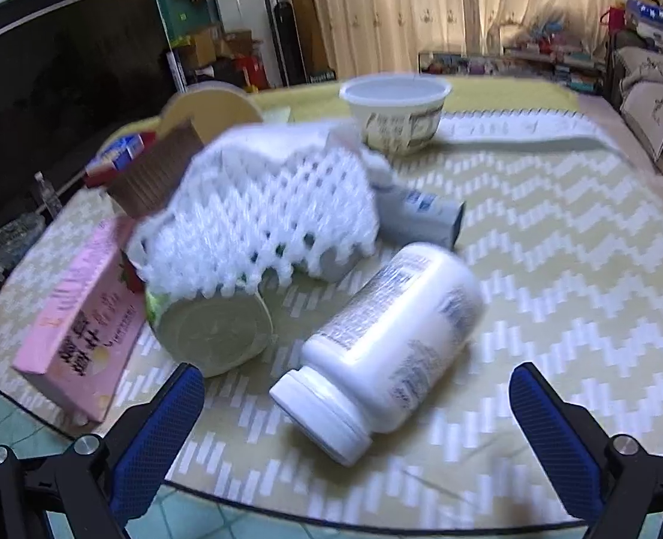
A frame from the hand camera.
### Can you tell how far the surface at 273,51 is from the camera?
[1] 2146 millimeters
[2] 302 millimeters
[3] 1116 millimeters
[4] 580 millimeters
1

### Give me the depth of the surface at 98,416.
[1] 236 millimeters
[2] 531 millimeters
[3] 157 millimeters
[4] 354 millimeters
3

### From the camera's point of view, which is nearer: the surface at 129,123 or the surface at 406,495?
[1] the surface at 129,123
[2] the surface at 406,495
2

